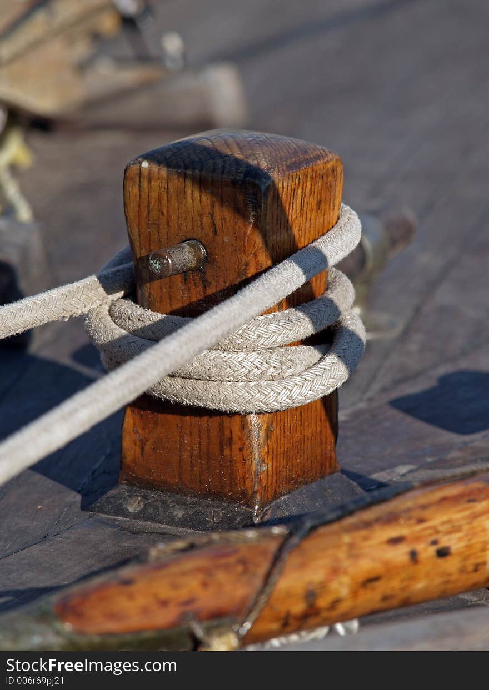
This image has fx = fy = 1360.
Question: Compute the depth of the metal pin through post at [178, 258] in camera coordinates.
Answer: Relative to the camera, the metal pin through post at [178, 258] sits at a depth of 35.1 inches.

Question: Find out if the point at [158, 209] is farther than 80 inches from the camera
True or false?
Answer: False.

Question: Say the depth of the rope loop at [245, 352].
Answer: The camera is separated from the rope loop at [245, 352] by 35.7 inches.

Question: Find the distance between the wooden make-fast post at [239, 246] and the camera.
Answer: The depth at the wooden make-fast post at [239, 246] is 35.4 inches.

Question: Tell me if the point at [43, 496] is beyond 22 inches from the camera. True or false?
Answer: True.

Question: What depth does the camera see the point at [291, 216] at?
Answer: Measured from the camera, the point at [291, 216] is 36.1 inches away.

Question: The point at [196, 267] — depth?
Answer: From the lens, the point at [196, 267] is about 36.0 inches away.

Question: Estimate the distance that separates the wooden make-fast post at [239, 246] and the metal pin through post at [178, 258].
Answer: The direct distance between the wooden make-fast post at [239, 246] and the metal pin through post at [178, 258] works out to 1.7 inches.

